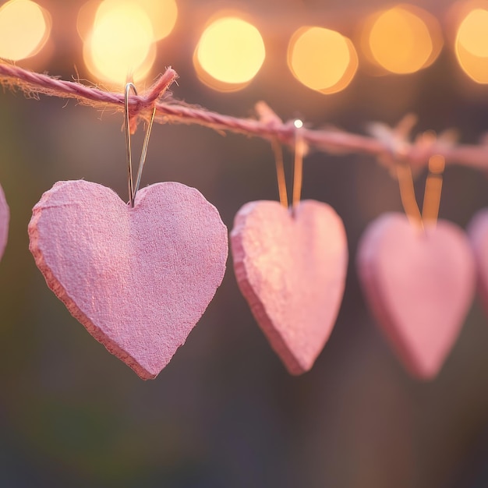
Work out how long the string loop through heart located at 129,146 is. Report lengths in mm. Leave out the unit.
31
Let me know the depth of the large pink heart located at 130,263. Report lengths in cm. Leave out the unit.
21.7
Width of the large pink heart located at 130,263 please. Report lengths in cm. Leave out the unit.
5.0
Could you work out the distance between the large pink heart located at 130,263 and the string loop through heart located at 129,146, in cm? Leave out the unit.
3.1
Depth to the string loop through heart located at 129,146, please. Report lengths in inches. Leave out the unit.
8.8
